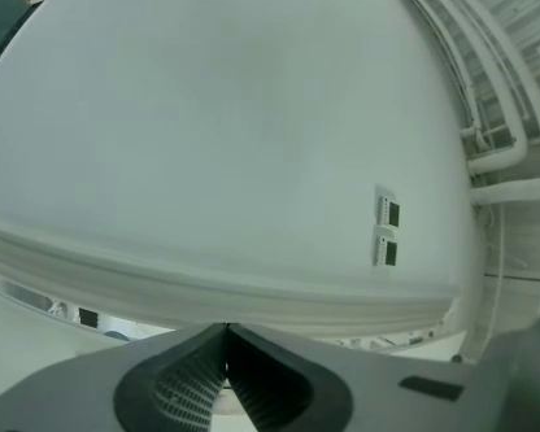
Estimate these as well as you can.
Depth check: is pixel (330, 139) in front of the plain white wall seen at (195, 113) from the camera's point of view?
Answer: No.
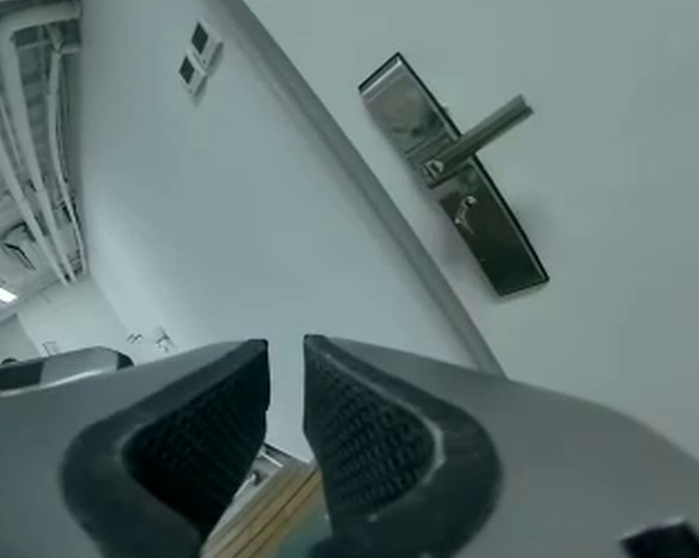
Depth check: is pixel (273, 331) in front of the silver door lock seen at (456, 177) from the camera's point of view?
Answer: No.
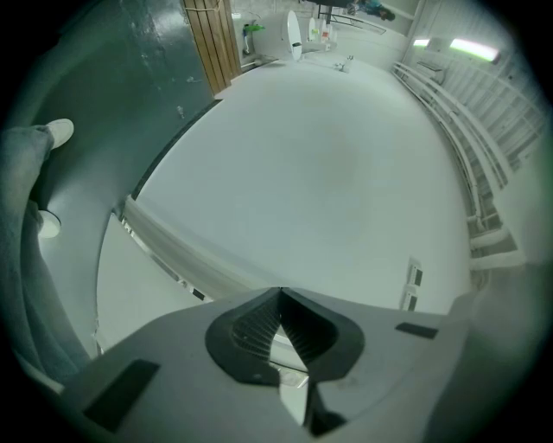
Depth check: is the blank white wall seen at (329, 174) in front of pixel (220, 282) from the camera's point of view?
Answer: No.
